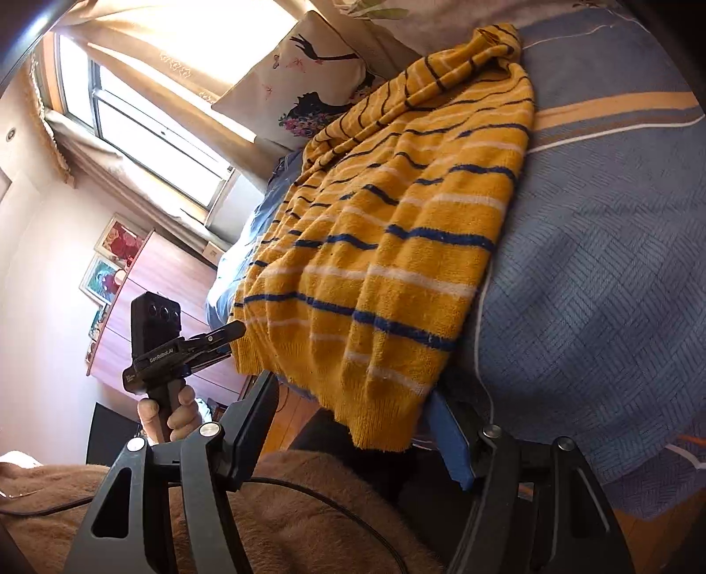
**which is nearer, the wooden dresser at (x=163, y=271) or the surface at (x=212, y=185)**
The surface at (x=212, y=185).

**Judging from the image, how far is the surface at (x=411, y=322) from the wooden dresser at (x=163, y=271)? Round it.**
Around 209 cm.

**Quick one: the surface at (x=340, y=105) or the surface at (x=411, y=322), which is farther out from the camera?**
The surface at (x=340, y=105).

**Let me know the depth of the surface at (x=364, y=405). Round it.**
Around 13 cm.

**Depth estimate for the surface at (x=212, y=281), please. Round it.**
Around 190 cm.

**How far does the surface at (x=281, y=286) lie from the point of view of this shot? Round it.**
Around 19 cm.

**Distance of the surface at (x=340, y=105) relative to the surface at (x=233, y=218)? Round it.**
Around 112 cm.

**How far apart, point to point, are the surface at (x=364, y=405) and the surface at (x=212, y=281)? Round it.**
Around 208 cm.

